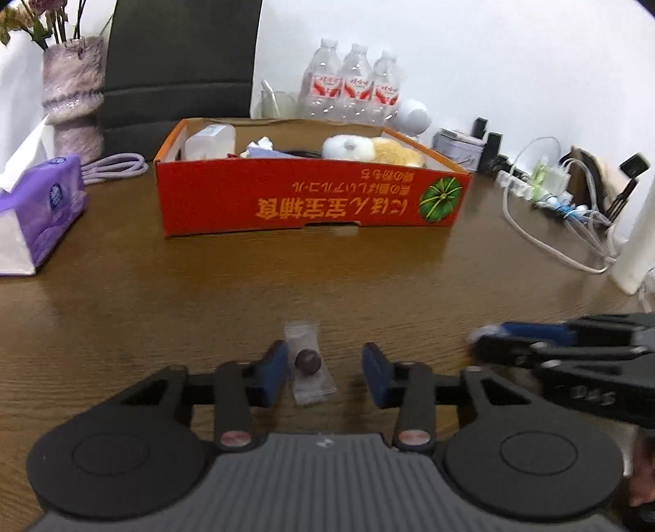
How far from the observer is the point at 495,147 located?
0.606 metres

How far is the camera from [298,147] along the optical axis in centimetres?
44.4

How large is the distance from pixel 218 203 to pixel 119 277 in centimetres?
10.2

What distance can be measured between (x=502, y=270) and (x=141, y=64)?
0.571 m

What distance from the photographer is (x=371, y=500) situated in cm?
4.2

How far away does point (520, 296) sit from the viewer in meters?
0.256

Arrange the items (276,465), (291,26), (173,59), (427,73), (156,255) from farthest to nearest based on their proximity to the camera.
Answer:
(427,73)
(291,26)
(173,59)
(156,255)
(276,465)

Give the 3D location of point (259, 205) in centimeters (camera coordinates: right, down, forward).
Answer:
(-5.7, -5.9, 25.6)

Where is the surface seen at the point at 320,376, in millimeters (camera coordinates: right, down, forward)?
(-3, 55, 157)

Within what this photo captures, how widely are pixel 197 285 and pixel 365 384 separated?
0.133 meters

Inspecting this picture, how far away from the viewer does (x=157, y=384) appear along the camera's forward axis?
3.18 inches

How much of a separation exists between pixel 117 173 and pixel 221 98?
19.7 cm

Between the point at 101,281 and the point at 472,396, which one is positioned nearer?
the point at 472,396

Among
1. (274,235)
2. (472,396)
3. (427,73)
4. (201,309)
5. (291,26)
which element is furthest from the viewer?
(427,73)

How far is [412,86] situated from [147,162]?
1.829 feet

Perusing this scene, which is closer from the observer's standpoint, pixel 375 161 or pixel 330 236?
pixel 330 236

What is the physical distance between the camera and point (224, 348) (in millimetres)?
168

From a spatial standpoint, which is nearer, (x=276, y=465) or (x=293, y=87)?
(x=276, y=465)

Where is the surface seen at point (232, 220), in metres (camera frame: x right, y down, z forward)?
(-0.082, -0.047, 0.257)

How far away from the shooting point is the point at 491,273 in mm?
279

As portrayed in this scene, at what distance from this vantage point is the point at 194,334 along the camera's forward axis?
0.172m

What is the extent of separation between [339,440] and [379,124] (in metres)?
0.624

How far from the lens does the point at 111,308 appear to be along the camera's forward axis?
0.173 metres
